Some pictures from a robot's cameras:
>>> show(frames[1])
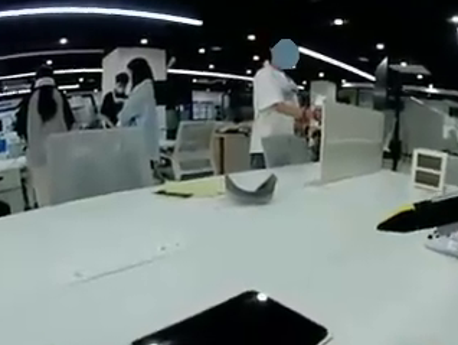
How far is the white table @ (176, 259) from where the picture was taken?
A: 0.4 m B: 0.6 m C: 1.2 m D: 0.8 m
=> B
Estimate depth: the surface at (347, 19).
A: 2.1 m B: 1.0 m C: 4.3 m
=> C
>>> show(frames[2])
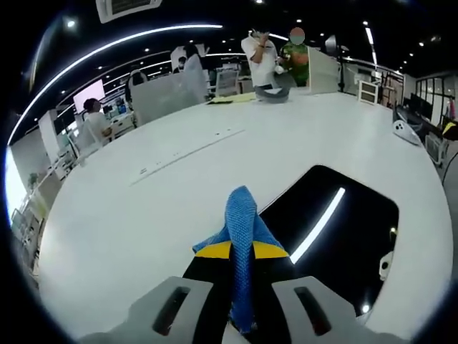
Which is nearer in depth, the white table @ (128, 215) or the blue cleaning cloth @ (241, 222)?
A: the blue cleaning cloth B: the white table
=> A
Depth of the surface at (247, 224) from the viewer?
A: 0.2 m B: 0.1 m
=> B
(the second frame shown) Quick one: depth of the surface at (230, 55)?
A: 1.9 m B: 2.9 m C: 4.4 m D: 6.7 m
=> C
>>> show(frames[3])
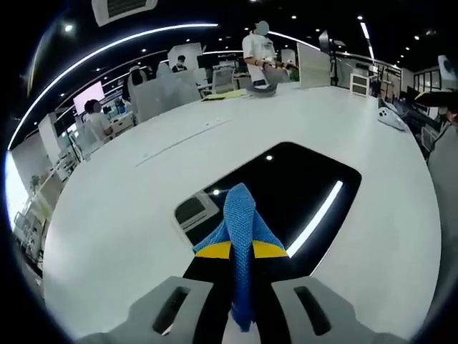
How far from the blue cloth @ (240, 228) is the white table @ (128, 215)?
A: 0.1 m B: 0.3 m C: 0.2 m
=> C
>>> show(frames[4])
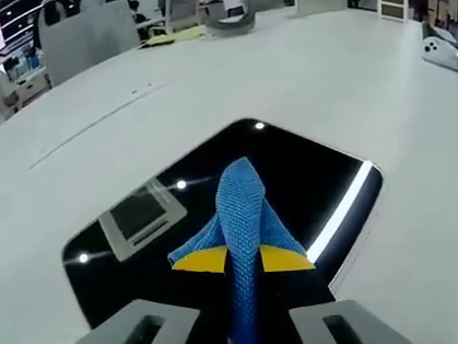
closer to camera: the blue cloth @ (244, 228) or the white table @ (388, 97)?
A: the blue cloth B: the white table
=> A
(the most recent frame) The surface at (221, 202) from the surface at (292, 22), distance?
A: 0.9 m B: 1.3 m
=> A
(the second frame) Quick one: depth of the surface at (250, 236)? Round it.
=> 0.1 m
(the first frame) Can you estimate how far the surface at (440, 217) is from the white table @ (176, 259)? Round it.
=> 0.5 m
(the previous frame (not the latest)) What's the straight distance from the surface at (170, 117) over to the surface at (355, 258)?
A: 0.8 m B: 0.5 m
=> A
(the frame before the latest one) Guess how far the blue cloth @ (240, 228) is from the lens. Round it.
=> 0.1 m
